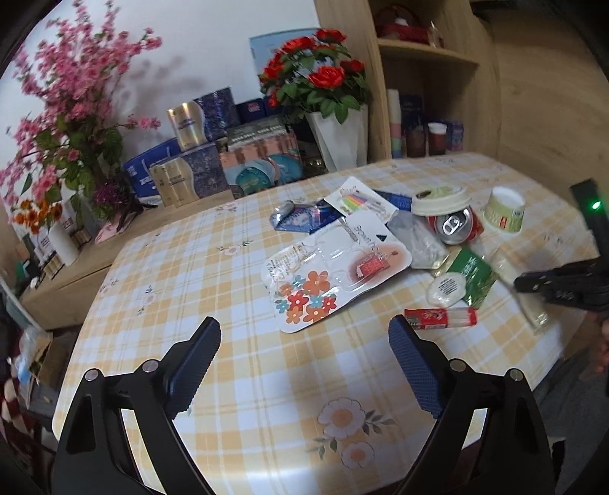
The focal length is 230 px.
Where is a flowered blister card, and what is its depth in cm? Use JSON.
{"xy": [331, 282], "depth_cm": 25.3}
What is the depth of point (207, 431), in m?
0.161
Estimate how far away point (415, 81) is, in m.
0.717
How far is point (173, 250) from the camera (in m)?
0.431
